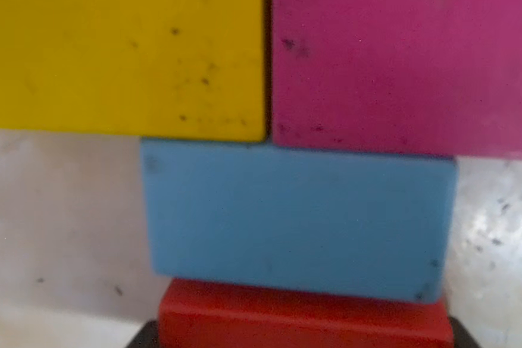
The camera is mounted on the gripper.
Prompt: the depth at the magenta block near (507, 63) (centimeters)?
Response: 6.3 cm

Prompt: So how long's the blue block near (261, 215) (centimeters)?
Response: 5.7 cm

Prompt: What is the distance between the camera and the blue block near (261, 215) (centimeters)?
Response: 7.6 cm

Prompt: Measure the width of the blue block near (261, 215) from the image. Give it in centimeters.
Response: 2.7 cm

